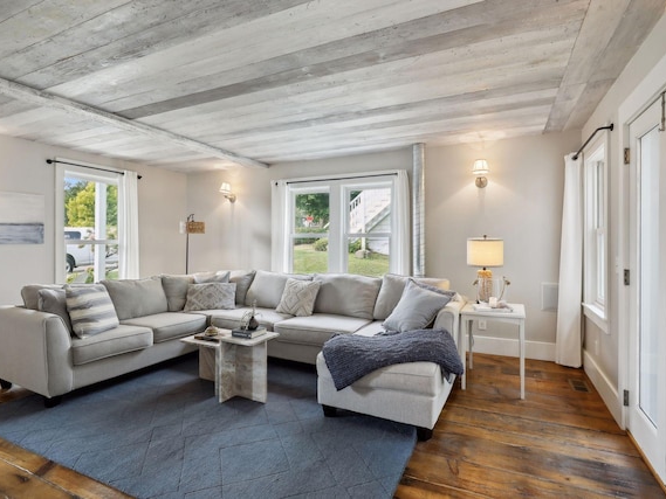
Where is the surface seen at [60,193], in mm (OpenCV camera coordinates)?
(-3189, -658, 4259)

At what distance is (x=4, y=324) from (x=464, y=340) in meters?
3.85

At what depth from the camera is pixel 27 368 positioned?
2.76 metres

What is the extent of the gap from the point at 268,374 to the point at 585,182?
11.5 feet

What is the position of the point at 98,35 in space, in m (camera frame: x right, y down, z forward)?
(-1.27, -1.16, 1.97)

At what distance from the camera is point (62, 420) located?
249cm

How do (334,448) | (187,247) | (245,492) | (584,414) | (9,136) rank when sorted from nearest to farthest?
(245,492)
(334,448)
(584,414)
(9,136)
(187,247)

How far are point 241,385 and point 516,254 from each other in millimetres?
3057

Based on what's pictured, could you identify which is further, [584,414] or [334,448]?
[584,414]

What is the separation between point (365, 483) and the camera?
1774 mm

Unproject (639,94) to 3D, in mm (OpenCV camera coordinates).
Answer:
(1754, -890, 1969)

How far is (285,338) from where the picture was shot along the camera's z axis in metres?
3.39

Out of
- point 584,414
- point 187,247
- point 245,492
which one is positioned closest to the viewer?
point 245,492

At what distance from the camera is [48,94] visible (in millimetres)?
2753

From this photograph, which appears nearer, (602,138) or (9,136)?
(602,138)

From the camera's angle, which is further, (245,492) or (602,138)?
(602,138)

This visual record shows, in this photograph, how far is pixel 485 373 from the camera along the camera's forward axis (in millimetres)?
3300

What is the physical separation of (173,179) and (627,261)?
573 centimetres

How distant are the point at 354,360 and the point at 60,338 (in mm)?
2204

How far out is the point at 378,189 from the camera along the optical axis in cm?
456

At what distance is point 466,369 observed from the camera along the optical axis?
3358mm

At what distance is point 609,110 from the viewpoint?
259cm

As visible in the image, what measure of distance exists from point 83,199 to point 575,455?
5624 mm
